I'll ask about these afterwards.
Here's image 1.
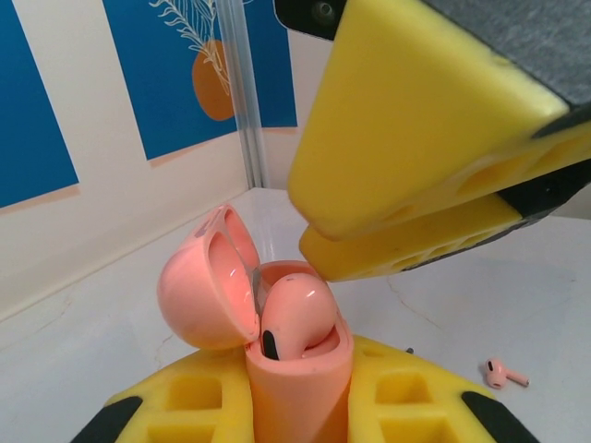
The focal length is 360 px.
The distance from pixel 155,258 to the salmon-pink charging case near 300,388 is 55.1 cm.
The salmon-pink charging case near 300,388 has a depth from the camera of 6.1 cm.
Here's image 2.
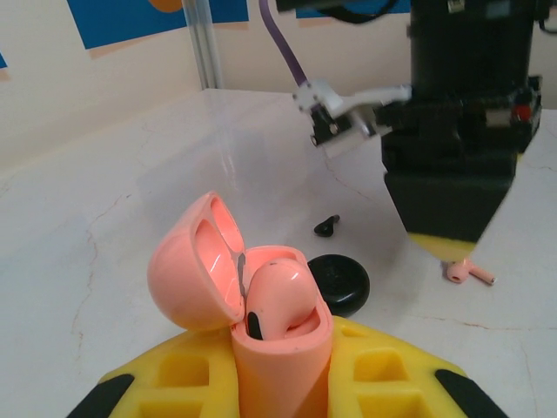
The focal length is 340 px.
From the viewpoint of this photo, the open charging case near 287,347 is 6.1 cm away.
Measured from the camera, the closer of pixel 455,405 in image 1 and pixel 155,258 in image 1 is pixel 455,405 in image 1.
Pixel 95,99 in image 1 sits 55.2 cm from the camera.
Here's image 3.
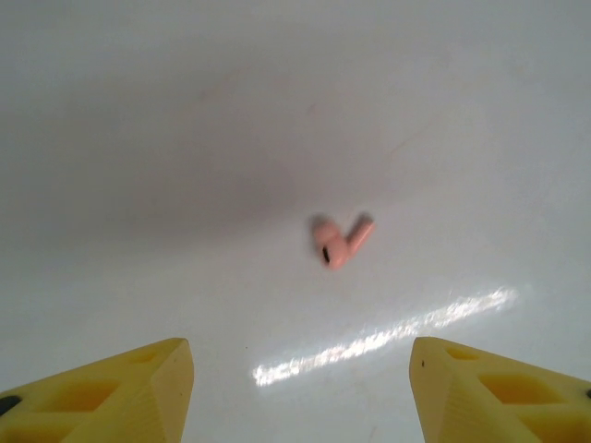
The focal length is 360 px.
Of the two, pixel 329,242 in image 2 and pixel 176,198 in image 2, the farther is pixel 176,198 in image 2.
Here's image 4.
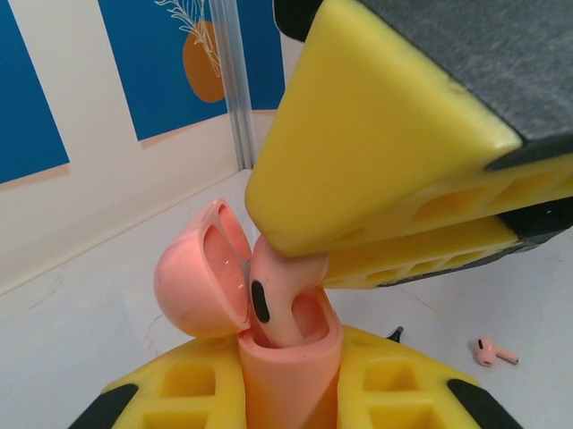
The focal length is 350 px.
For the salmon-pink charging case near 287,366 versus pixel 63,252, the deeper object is pixel 63,252.
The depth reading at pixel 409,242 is 8.1 cm.
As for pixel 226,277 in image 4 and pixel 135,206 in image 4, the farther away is pixel 135,206 in image 4.
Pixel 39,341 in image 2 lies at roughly 23.3 cm from the camera.
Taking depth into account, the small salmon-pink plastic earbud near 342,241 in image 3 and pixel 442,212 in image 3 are 5.5 cm apart.
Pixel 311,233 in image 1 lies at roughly 10.3 cm from the camera.
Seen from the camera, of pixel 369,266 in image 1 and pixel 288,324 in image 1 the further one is pixel 369,266 in image 1.
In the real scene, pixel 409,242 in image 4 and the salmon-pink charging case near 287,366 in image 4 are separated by 4.0 cm, point to point.
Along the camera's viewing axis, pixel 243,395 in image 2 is 6.7 cm out.
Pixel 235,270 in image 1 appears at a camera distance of 8.1 cm.
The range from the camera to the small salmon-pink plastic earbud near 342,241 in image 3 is 17.5 cm.
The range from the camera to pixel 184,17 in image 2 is 73.0 cm.
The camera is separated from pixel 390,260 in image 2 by 26.4 cm.
